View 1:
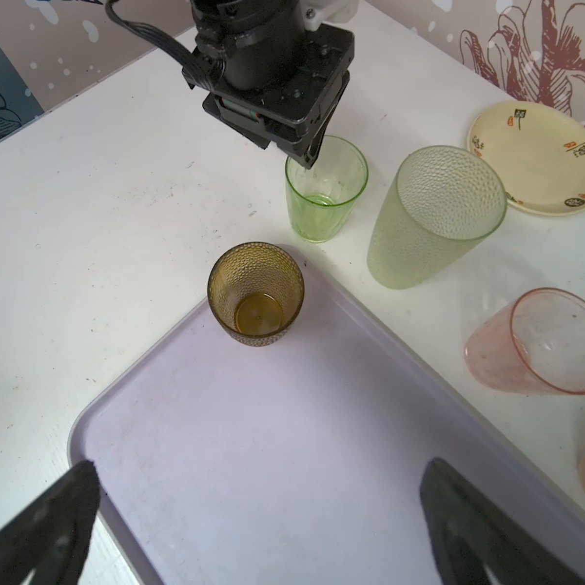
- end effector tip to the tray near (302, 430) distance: 204 mm.
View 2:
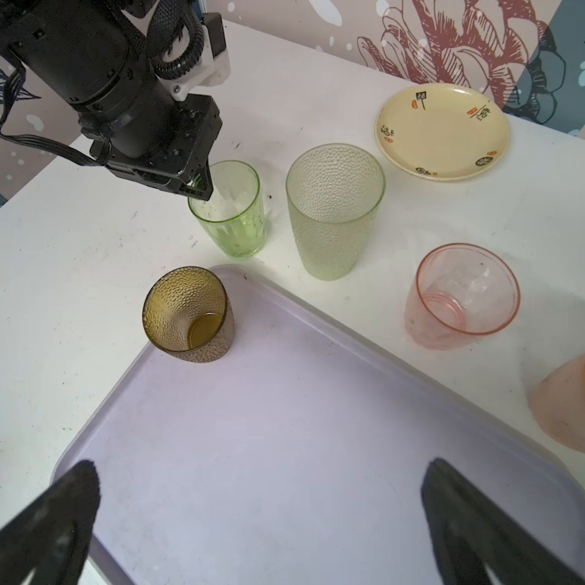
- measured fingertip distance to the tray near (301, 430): 216 mm.
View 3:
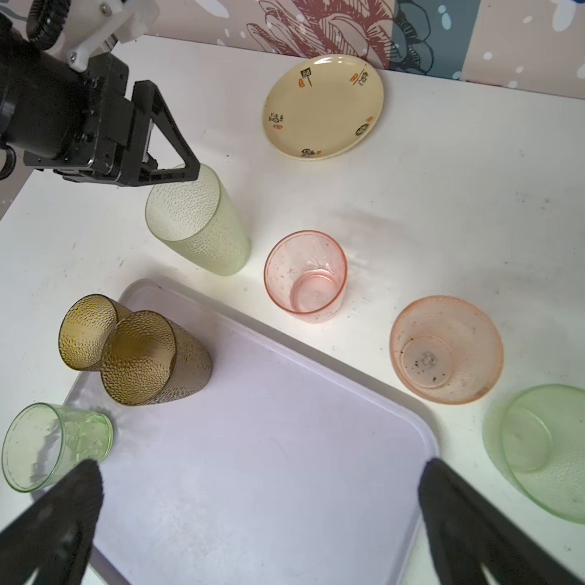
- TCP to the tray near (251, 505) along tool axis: 132 mm.
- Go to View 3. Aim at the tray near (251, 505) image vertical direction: Down.
